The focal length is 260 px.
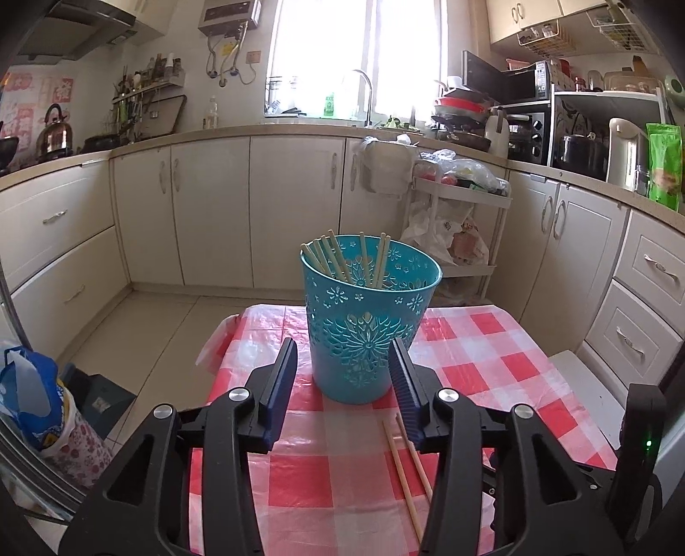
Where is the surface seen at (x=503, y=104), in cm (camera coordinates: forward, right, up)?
(108.8, 96.8, 103.7)

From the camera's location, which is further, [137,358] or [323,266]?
[137,358]

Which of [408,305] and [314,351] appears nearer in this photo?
[408,305]

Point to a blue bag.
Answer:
(34,397)

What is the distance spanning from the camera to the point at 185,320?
1016mm

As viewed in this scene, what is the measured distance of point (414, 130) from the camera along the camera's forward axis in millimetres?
976

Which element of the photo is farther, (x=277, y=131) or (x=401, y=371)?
(x=277, y=131)

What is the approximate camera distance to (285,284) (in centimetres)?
117.7

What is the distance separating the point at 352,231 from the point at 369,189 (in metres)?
0.19

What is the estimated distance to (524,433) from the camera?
0.176 feet

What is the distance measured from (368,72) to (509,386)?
1.74 meters

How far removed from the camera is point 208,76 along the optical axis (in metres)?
1.09

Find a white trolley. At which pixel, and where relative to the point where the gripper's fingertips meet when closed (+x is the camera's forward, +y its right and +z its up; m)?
(462,191), offset (0.612, 0.387, 0.310)

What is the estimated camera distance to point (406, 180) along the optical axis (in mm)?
847

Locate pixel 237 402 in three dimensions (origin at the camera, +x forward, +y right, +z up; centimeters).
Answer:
(7.3, -3.3, -4.0)

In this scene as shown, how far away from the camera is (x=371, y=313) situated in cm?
20.4

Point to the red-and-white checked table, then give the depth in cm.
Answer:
[492,367], 32.8 cm

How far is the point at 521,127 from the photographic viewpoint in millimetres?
956

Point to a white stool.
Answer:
(587, 380)

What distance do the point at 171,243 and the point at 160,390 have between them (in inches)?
26.33

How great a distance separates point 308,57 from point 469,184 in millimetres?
1305

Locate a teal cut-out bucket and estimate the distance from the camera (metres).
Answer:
[364, 324], 0.212 metres
